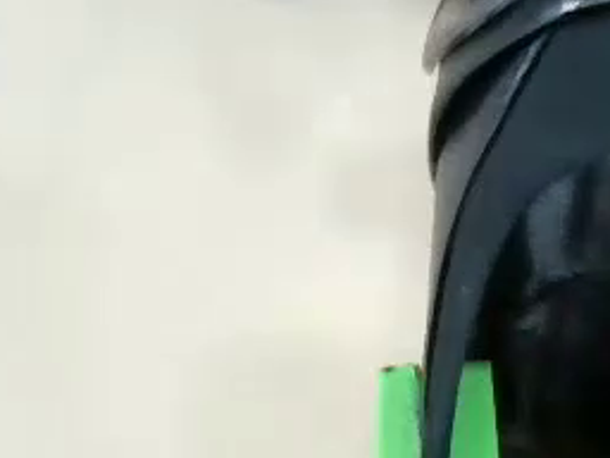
Where along the depth axis is the surface at (134, 58), counting from the camera? Use centimetres.
Answer:
It's 34.7 cm away.
How far do you reckon the surface at (67, 366) is from the surface at (89, 351)? Use centimetres.
Answer:
It's about 1.5 cm.
Does the surface at (165, 449) lie beyond 61 cm of the camera?
Answer:
no
how far away is the surface at (134, 58) from the surface at (165, 449)
Use centimetres.
Answer:
approx 18.0 cm
What's the camera depth reading for the surface at (60, 20)? Use centimetres.
Answer:
The camera is 34.8 cm from the surface at (60, 20).
